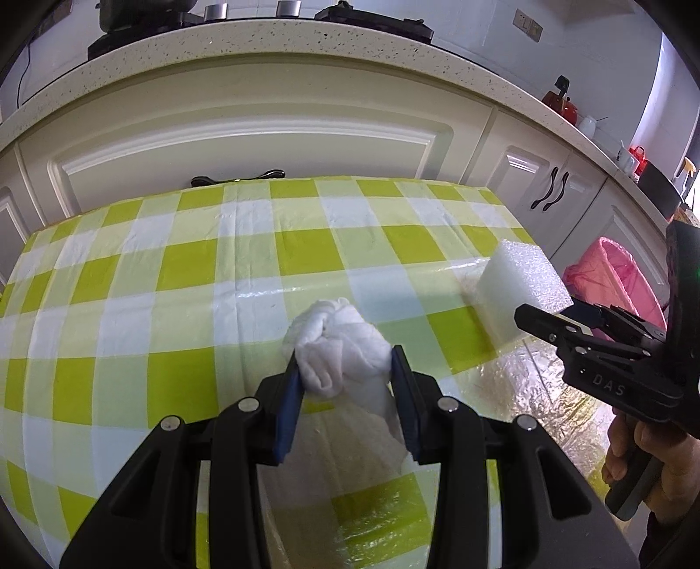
1. What's the camera depth reading for the spot at column 323, row 315?
Its depth is about 12.3cm.
2. Compared with the spot at column 319, row 279, is the spot at column 506, row 261 closer to the camera? (Y/N)
Y.
3. Give me the depth of the spot at column 171, row 260.
Maybe 21.0cm.
4. The spot at column 560, row 243: less than 140cm from camera? (Y/N)
Y.
5. Okay, the spot at column 315, row 223 versus the spot at column 407, row 300: which one's closer to the camera?
The spot at column 407, row 300 is nearer.
6. Please compute the straight-line distance between the spot at column 319, row 279 and the spot at column 323, row 315.
Estimated: 10.7cm.
7. Measure the straight-line distance from the spot at column 560, row 243 to the spot at column 171, row 260.
Roughly 103.0cm in a straight line.
